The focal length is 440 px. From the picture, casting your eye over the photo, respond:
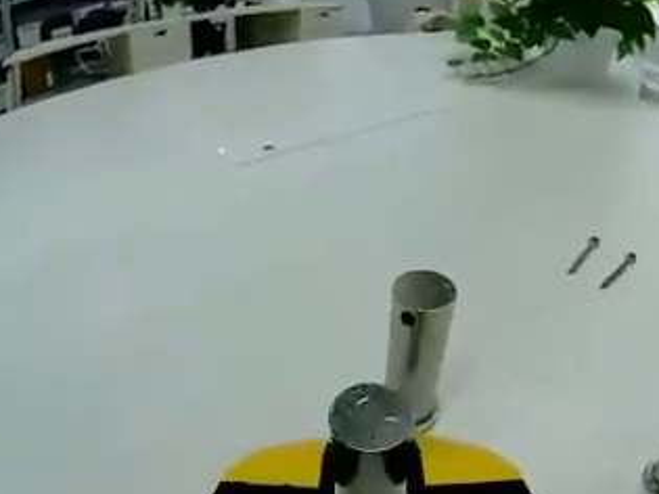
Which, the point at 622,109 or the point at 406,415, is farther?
the point at 622,109

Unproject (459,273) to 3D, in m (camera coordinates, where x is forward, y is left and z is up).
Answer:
(0.245, -0.074, -0.015)

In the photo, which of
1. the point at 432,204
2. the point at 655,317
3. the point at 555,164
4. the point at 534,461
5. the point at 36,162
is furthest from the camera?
the point at 36,162

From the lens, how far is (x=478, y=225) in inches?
11.34

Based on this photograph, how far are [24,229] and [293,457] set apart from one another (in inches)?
12.58

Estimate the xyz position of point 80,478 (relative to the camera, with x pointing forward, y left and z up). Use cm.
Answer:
(13.8, 10.1, -9.1)

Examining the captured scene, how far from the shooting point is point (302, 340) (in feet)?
0.670

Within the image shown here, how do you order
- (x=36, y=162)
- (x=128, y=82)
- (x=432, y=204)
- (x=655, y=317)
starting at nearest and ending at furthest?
(x=655, y=317), (x=432, y=204), (x=36, y=162), (x=128, y=82)

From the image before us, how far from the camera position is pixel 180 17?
2431 millimetres

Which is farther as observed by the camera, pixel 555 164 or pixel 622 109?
pixel 622 109

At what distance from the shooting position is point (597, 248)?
0.857 feet

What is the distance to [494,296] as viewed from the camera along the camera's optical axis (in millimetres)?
226

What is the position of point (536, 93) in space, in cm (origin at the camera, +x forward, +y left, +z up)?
(63.2, -33.3, 25.2)

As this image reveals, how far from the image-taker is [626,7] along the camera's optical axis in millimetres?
563

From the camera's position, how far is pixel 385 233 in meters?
0.280

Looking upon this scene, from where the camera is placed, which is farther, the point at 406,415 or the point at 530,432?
the point at 530,432

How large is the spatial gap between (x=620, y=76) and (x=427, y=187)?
0.953 meters

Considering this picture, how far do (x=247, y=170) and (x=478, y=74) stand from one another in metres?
0.515

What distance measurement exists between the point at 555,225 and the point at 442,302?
20.4cm

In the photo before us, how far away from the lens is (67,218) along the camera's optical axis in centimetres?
30.8

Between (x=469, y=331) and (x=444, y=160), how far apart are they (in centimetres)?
21.5

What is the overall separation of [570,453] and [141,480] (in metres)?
0.167

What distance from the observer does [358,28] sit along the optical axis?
3269mm
